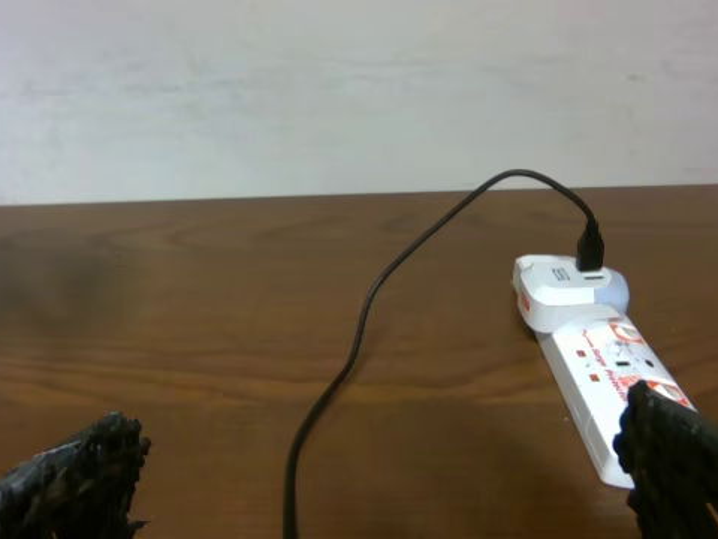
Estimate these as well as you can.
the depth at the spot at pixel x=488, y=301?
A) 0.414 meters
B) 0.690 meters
A

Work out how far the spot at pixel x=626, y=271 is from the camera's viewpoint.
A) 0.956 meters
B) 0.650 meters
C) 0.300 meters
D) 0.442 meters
D

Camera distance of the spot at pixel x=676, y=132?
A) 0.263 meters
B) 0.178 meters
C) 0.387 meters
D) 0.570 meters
D

